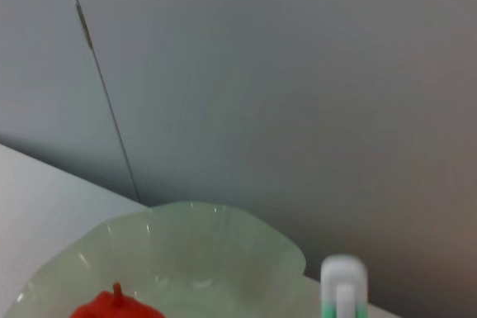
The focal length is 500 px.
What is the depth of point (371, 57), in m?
0.324
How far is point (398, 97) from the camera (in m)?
0.327
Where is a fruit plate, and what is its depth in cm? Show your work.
Location: (191, 259)
Opposite edges: (51, 259), (304, 259)
Span in pixels = 304 - 51 = 253 px
Real span ~ 20.0 cm
Depth = focal length * real span / span in pixels = 500 * 20.0 / 253 = 39.5 cm
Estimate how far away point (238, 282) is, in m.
0.397
